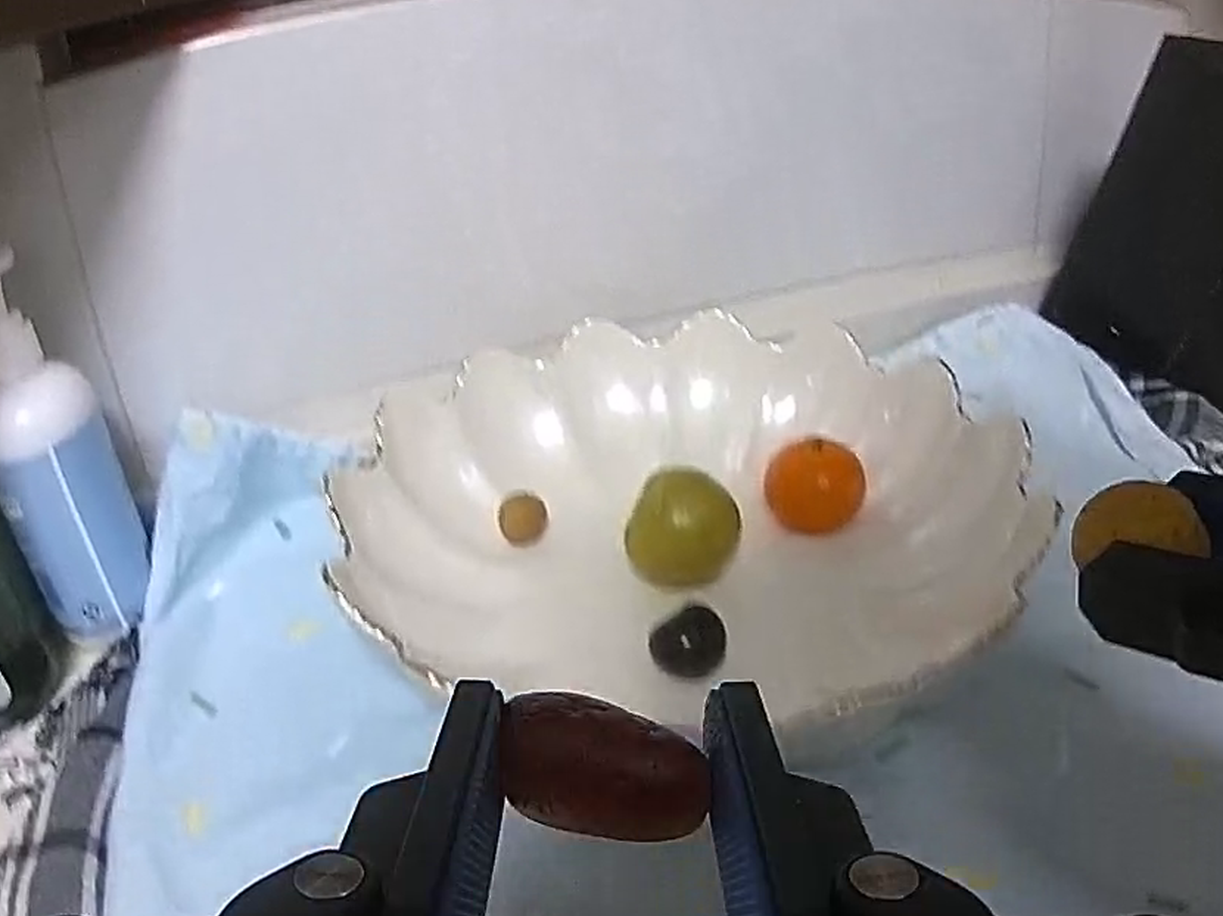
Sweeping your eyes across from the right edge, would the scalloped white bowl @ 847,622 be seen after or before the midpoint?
Before.

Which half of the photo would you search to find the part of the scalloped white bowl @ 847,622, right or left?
Right.

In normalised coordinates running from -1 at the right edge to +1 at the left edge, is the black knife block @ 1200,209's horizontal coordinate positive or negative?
Negative.

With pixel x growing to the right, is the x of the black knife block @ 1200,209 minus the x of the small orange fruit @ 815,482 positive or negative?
Positive.

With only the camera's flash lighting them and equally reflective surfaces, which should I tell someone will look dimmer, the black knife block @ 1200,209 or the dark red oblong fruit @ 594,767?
The black knife block.

